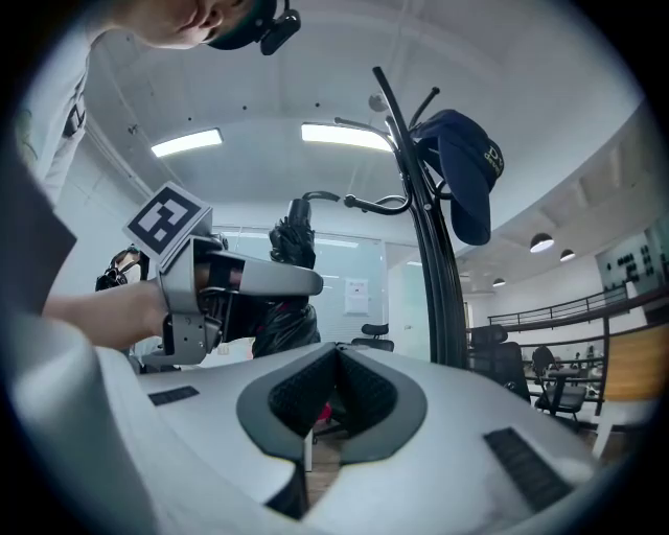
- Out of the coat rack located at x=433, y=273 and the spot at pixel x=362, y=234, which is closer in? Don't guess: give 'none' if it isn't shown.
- the coat rack located at x=433, y=273
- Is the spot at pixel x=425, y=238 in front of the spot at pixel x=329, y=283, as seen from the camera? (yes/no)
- Yes.
